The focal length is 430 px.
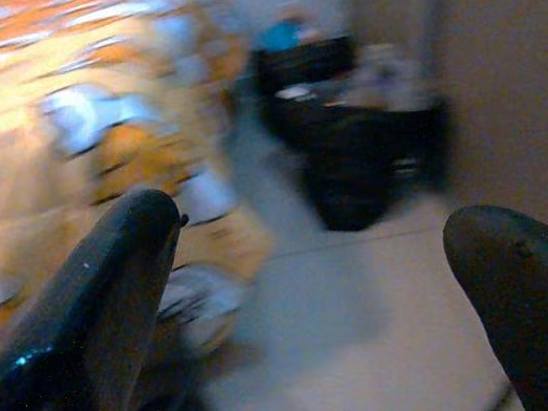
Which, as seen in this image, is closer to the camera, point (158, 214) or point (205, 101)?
point (158, 214)

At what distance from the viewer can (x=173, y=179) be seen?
618 mm

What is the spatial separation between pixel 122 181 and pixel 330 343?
543 mm

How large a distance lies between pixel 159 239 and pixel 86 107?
55.4 centimetres

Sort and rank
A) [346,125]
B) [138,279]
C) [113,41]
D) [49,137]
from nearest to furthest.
[138,279] < [49,137] < [113,41] < [346,125]

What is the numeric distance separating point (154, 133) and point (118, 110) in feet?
0.188

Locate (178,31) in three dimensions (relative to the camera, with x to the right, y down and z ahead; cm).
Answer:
(-21.3, -38.7, 92.9)

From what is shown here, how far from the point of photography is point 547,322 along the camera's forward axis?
0.071 metres

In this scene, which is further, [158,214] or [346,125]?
[346,125]

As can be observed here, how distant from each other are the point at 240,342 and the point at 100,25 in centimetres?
70.7

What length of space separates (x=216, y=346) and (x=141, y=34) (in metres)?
0.619

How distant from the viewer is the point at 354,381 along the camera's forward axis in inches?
32.39

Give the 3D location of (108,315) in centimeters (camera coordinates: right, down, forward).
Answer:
(-2.6, 1.7, 6.8)

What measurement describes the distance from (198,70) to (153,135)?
38.2 cm

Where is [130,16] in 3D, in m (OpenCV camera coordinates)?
(-0.298, -0.393, 0.864)

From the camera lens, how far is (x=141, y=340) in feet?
0.269

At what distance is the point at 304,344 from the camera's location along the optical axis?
35.13 inches

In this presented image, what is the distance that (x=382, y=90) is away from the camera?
1020 millimetres

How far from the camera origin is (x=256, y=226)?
0.709m

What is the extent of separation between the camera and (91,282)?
0.067 m

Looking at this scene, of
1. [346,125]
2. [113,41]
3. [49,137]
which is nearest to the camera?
[49,137]

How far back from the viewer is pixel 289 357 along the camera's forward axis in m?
0.876
